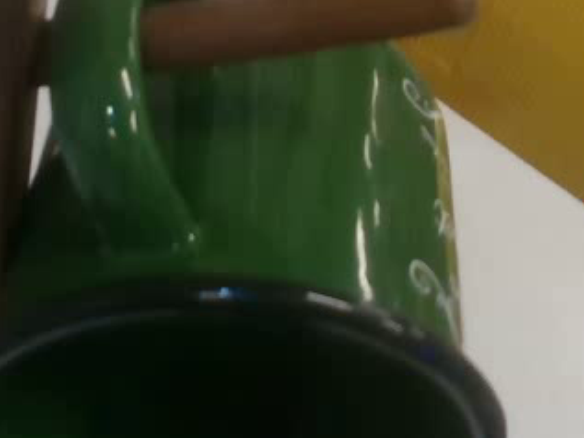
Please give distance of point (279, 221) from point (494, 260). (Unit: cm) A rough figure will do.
34 cm

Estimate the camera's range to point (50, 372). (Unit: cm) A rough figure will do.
21 cm

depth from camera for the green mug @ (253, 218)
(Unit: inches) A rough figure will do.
7 in

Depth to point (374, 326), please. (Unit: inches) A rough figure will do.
6 in

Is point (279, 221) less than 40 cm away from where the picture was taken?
yes

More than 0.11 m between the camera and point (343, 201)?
yes

